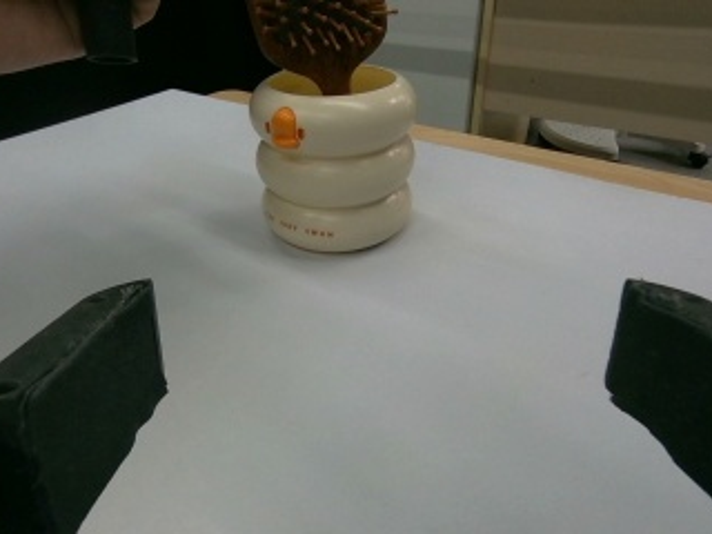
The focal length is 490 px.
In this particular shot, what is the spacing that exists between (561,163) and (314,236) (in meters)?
0.291

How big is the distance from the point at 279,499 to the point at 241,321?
10.6cm

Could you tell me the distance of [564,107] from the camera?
1376 mm

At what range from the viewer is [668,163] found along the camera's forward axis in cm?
181.2

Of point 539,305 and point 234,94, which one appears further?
point 234,94

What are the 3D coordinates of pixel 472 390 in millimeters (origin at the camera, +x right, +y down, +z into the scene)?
(53, 56, 221)

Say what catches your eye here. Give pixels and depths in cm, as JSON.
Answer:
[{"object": "cup", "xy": [334, 156], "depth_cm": 27.5}]

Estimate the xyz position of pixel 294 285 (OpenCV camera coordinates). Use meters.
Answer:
(-0.037, 0.011, 0.288)

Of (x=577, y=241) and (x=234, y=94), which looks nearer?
(x=577, y=241)

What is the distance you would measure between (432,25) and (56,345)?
157.9 centimetres

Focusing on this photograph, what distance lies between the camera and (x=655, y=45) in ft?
3.856

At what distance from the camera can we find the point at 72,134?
0.516 meters

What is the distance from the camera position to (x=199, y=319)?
263 millimetres

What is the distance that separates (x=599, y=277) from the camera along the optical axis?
0.290 metres

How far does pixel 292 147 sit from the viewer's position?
0.267 m

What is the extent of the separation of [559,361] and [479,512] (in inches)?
3.58

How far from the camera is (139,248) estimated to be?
12.75 inches

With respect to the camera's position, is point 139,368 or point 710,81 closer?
point 139,368
